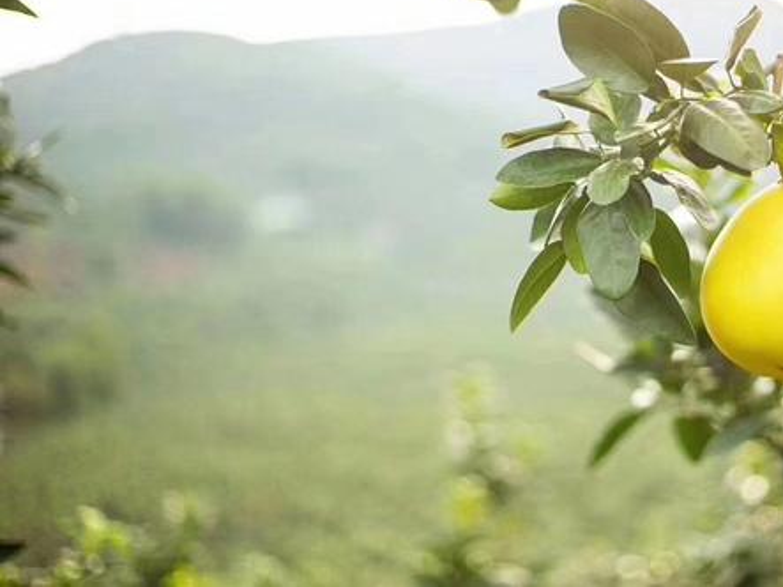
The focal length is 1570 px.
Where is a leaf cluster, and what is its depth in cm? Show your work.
Position in the image: (644, 160)
Edges: (516, 326), (753, 11)
Size in pixels = √((753 − 516)² + (326 − 11)²) = 394 px
Real size ≈ 33.6 cm
Depth = focal length × real size / size in pixels = 1570 × 33.6 / 394 = 133.9 cm
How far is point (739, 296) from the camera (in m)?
1.351
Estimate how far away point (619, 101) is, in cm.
134.2
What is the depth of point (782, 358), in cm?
134.7
